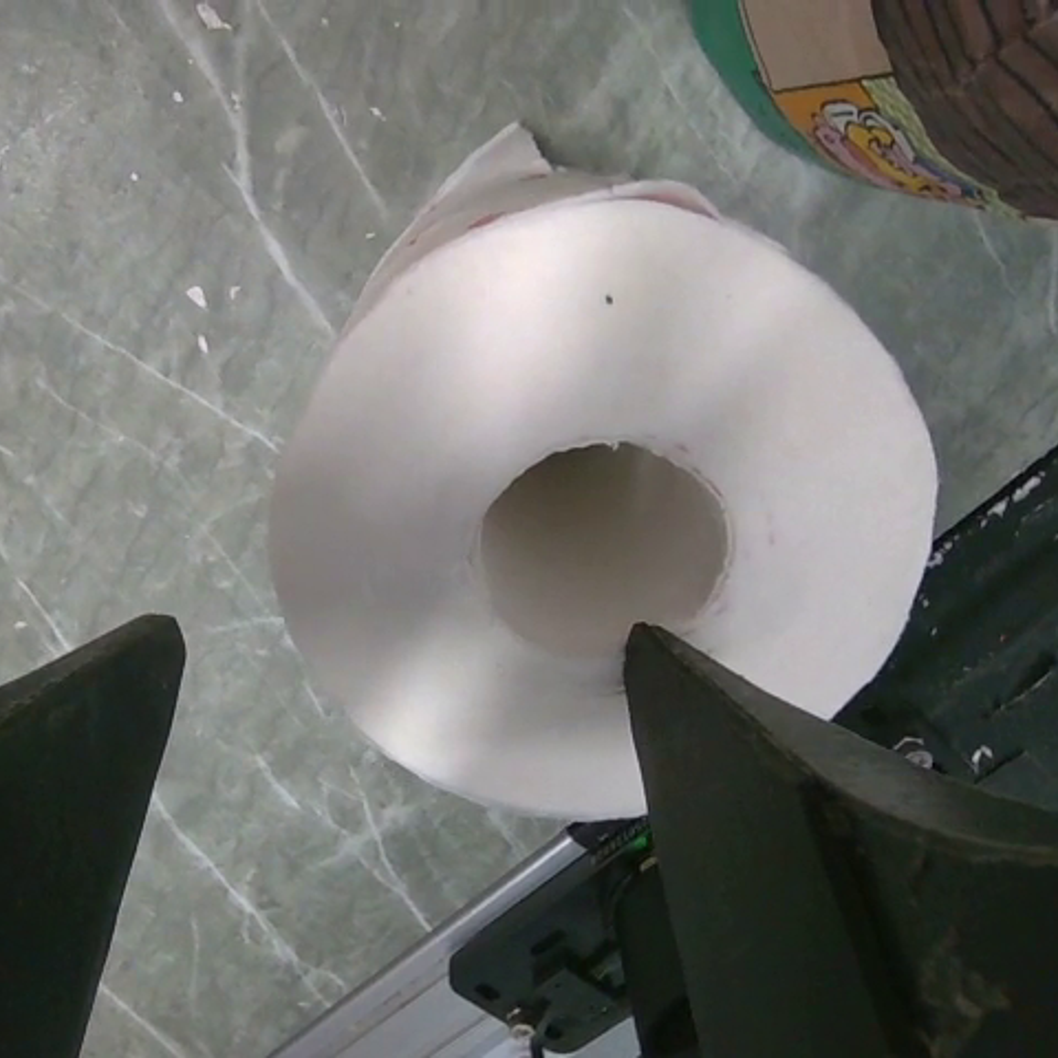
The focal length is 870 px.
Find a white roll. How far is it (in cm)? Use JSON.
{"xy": [596, 417], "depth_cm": 12.8}
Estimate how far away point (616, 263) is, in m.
0.119
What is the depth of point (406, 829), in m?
0.316
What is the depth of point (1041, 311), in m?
0.234
